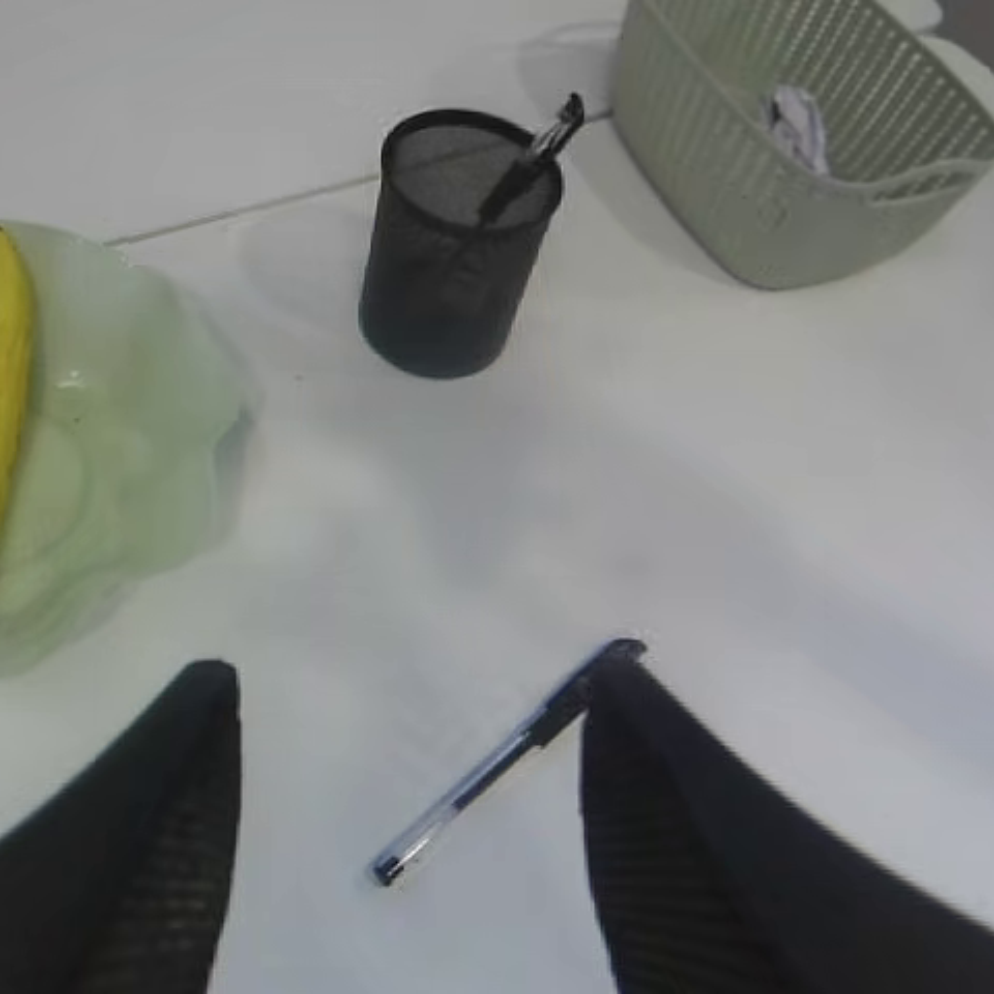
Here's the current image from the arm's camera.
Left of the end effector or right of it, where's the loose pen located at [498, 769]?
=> right
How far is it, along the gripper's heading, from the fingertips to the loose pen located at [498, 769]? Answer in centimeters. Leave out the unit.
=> 22.9
